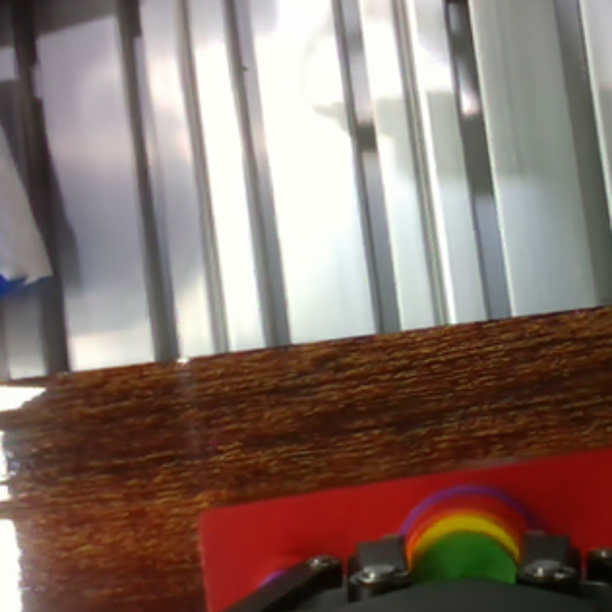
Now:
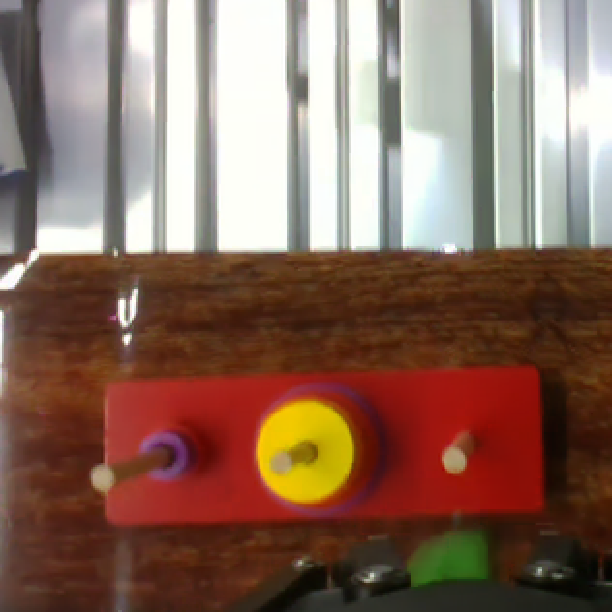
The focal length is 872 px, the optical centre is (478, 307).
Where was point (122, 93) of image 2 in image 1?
[151, 165]
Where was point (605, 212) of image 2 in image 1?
out of view
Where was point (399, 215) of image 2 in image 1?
[503, 277]
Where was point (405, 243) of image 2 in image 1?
[515, 308]
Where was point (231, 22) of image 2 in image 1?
[274, 69]
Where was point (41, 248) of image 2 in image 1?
[78, 365]
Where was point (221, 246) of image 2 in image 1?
[296, 338]
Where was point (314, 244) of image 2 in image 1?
[406, 323]
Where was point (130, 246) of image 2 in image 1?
[185, 350]
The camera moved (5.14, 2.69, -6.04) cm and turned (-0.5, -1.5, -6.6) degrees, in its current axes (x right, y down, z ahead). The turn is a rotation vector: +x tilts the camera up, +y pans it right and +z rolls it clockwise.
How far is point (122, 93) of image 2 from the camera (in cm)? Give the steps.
Match in image 1: (151, 165)
Lens distortion: small
With the camera's turn undone = (151, 165) rotated by (0.5, 1.5, 6.6) degrees = (195, 123)
Disparity in x = 195 − 122 = 73 px
Pixels from centre = 195 − 478 = -283 px
Depth = (focal length × move right − pixels from centre × move ahead) ÷ disparity = (872 × 5.14 − (-283) × (-6.04)) ÷ 73 = (4482.08 − 1709.32) ÷ 73 = 2772.76 ÷ 73 = 38.0 cm
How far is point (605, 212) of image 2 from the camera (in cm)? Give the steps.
Match in image 1: out of view, so can't triangulate
Estimated depth ≈ 36.0 cm
